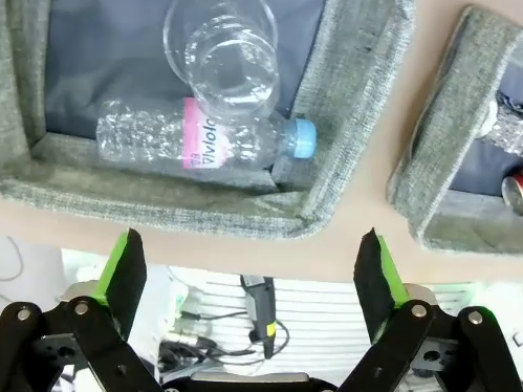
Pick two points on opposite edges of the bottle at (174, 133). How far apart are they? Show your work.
Real size: about 16.9 cm
Edges: (96, 133), (314, 133)
Size in the image = 314 - 96 = 218 px
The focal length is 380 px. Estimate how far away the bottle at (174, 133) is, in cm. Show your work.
Distance from the camera = focal length * real size / size in the image = 380 * 16.9 / 218 = 29.5 cm
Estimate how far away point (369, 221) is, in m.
0.393
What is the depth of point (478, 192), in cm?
37.9
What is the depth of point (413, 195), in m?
0.319
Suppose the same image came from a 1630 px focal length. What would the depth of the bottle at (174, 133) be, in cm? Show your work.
Distance from the camera = focal length * real size / size in the image = 1630 * 16.9 / 218 = 126.4 cm
